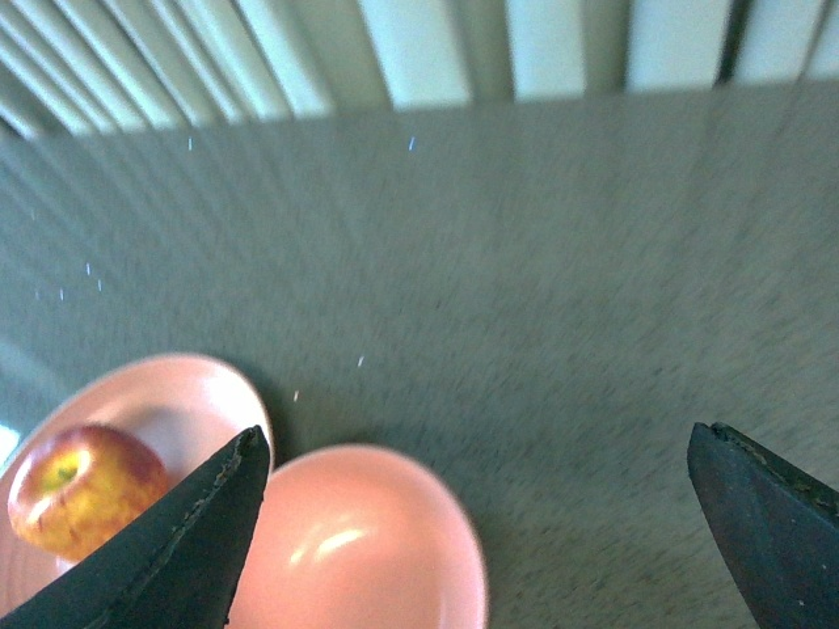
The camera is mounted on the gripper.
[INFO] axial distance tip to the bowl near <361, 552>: 10.7cm.
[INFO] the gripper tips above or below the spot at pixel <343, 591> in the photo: Above.
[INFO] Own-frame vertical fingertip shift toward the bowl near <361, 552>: Down.
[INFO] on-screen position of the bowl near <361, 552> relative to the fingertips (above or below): Below.
